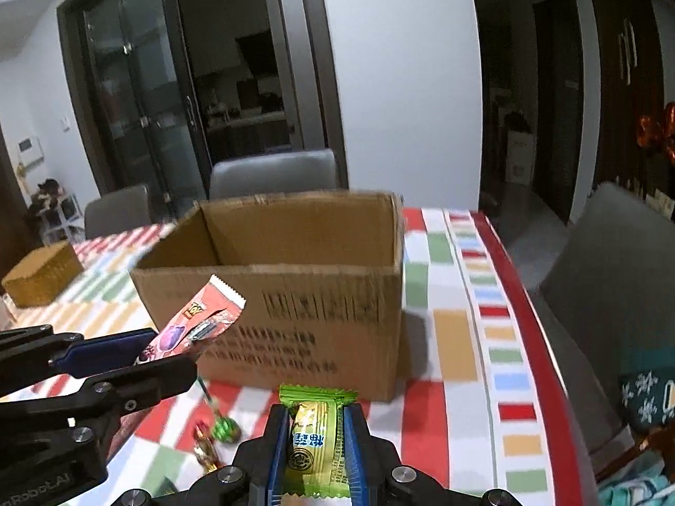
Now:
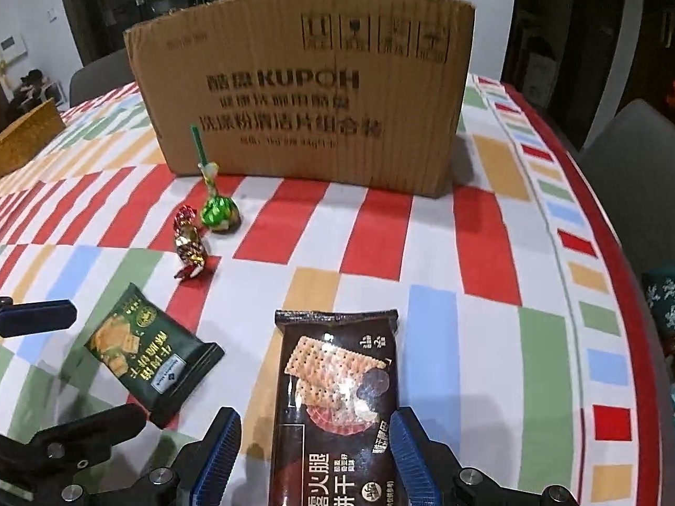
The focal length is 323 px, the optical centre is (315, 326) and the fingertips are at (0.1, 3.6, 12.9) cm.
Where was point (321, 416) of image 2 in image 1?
out of view
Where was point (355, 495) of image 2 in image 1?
out of view
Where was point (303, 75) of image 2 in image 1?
[273, 333]
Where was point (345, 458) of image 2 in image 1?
out of view
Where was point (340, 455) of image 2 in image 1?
out of view
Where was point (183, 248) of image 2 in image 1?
[201, 458]
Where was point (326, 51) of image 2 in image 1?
[286, 319]
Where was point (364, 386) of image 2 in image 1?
out of view
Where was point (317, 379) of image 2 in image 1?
out of view
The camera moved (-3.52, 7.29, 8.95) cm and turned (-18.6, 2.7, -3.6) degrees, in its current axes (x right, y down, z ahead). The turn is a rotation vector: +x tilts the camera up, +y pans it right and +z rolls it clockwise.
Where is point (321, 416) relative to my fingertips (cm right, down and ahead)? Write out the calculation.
Same point in image 1: out of view, so can't triangulate
Depth ≈ 13.0 cm
Right of the camera = (x − centre x) × depth / focal length = (321 − 315) × 13.0 / 323 = 0.2 cm
Down from the camera = (y − centre y) × depth / focal length = (416 − 326) × 13.0 / 323 = 3.6 cm
From the fingertips = (right, down, depth) − fingertips = (0.2, 3.6, 13.0) − (0.1, 3.6, 12.9) = (0.1, 0.0, 0.1) cm
Between the fingers? yes
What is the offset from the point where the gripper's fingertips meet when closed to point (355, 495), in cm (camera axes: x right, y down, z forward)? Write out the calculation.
Same point in image 1: out of view, so can't triangulate
Depth ≈ 11.3 cm
Right of the camera ≈ 1.6 cm
Down from the camera ≈ 6.6 cm
From the fingertips = (right, down, depth) − fingertips = (1.6, 6.6, 11.3) − (0.1, 3.6, 12.9) = (1.5, 3.0, -1.6) cm
Between the fingers? no
